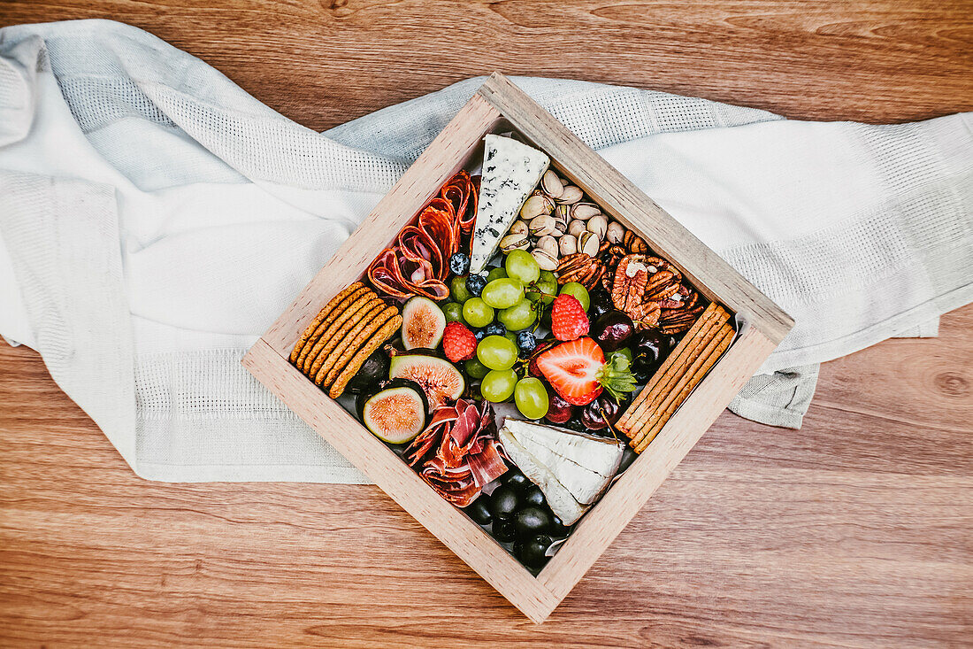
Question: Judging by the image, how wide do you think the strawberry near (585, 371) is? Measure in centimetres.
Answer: ~3.3 centimetres.

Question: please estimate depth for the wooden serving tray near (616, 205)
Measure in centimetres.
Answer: ~36.4 centimetres.

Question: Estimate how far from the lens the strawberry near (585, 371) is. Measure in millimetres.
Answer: ~362 millimetres.

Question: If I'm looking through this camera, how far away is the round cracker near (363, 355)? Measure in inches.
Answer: ~13.9 inches.

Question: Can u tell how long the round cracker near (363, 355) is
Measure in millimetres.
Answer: ~52 millimetres.

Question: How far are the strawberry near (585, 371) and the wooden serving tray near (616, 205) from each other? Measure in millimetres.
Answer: ~84 millimetres.

